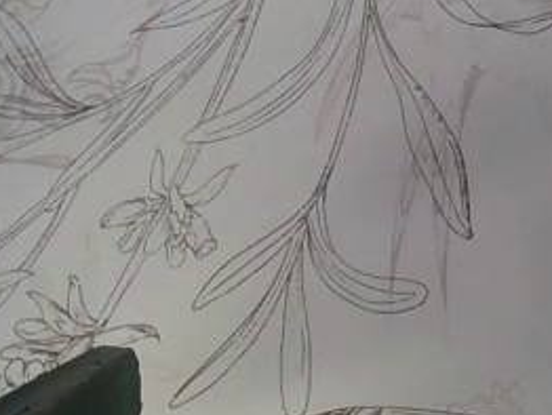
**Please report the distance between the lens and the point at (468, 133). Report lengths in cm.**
23.5 cm

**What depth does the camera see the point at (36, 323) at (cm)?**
27.0 cm

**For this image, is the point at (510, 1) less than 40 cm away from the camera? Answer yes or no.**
Yes

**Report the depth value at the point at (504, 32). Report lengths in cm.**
23.9 cm

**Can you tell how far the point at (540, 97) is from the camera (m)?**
0.230 m

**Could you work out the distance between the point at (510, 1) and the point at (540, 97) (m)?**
0.032 m

